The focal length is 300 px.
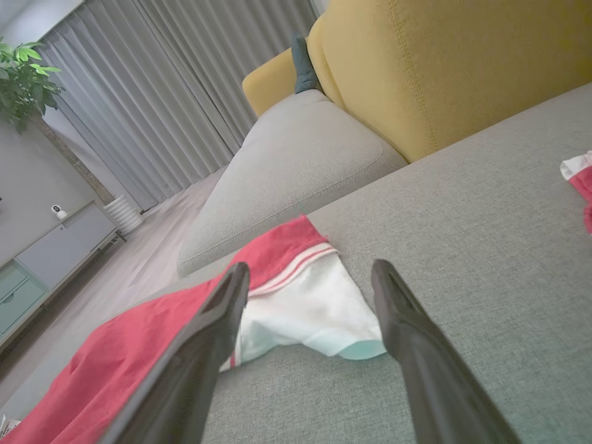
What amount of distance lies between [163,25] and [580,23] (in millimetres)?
3720

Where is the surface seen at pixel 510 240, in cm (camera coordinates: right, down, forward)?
(14.6, 1.2, 19.9)

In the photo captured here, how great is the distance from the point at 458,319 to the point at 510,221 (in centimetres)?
9.2

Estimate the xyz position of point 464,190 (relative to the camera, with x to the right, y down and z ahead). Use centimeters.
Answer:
(15.3, -2.9, 27.2)

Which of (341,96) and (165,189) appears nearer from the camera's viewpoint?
(341,96)

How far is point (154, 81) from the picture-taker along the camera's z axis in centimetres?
343.0

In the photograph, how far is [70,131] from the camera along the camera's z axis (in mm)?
3490

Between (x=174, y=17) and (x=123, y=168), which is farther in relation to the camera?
(x=123, y=168)

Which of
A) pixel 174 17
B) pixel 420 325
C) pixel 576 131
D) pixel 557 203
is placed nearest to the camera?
pixel 420 325

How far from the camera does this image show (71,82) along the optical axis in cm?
339.1

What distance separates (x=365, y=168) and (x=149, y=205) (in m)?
4.002

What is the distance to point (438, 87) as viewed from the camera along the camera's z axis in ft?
1.530

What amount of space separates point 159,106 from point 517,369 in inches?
158.13

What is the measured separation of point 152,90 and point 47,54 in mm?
1086

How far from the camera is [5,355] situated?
6.387 feet

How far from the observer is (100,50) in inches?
129.38

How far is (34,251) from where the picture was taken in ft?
7.251

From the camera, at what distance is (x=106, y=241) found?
2959 mm

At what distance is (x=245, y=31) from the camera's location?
10.806 ft

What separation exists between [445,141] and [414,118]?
0.065m

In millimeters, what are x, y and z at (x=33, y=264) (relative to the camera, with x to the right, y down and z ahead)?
(-1874, 306, 2165)

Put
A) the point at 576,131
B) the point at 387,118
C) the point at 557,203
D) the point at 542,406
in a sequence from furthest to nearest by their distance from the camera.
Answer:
the point at 387,118 > the point at 576,131 > the point at 557,203 > the point at 542,406

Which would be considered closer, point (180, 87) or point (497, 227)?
point (497, 227)
